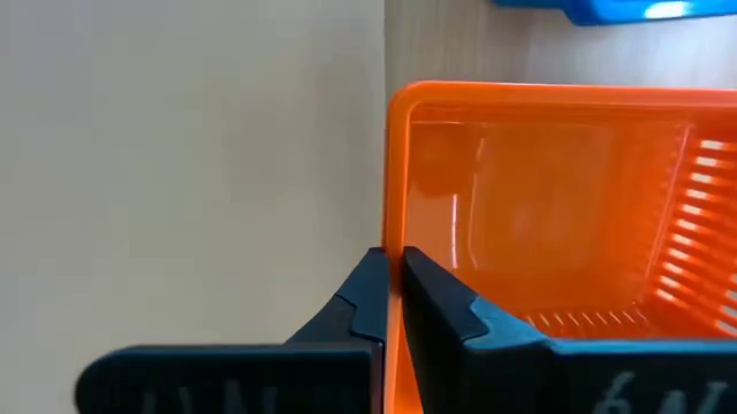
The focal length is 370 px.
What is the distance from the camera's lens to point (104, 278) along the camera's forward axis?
0.279 m

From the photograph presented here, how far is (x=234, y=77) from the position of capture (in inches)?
10.19

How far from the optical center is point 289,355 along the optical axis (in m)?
0.036

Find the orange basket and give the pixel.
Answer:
(542,219)

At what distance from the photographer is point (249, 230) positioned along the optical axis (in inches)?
11.64

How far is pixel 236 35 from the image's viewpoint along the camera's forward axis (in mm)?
251

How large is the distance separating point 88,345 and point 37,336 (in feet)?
0.109

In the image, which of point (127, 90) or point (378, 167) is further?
point (378, 167)

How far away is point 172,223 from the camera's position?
0.279 metres

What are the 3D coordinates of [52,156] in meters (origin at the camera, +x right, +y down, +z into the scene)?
(-0.207, -0.034, 0.246)

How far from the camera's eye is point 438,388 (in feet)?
0.242

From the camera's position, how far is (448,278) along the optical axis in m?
0.085

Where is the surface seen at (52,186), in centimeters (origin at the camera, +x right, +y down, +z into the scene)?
(-21.1, -1.5, 25.1)

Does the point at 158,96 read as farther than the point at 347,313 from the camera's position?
Yes

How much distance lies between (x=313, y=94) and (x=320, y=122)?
2.0 cm

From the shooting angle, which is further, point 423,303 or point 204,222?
point 204,222

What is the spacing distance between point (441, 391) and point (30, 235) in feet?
1.009

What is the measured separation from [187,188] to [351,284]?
0.765 feet
